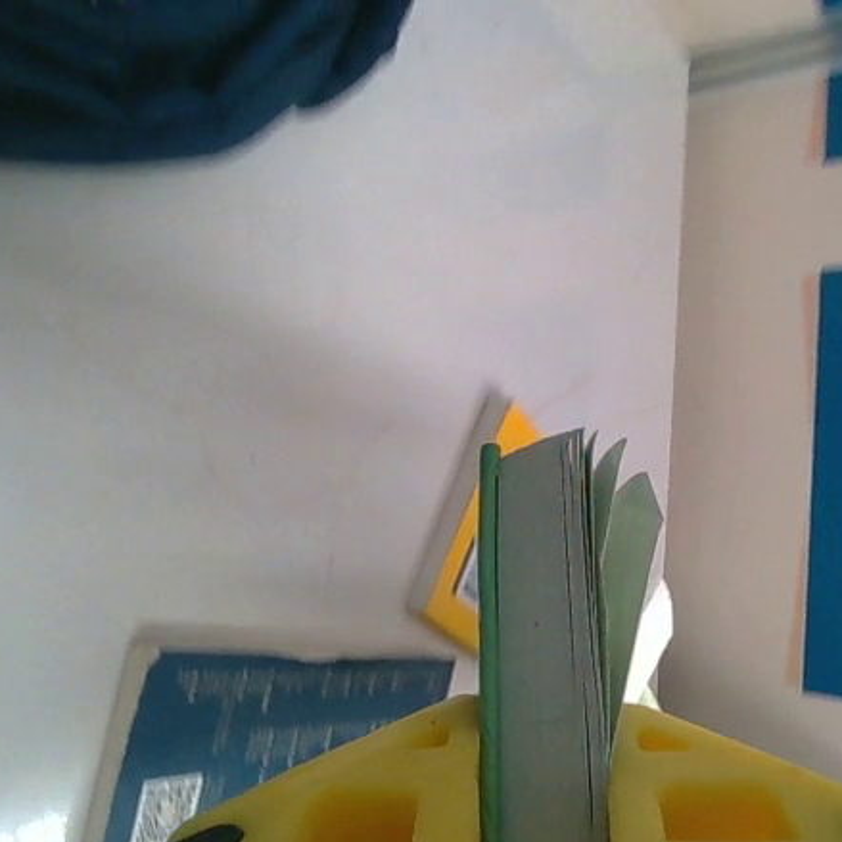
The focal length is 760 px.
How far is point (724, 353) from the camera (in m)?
0.791
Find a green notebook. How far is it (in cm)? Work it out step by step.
Location: (566, 547)
Opposite edges: (482, 675), (626, 675)
Apparent span = 626 - 482 = 144 px
Actual span ~ 1.6 cm
Distance = focal length * actual span / apparent span = 760 * 1.6 / 144 = 8.4 cm
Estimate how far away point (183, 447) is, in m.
0.294
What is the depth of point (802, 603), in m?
0.727
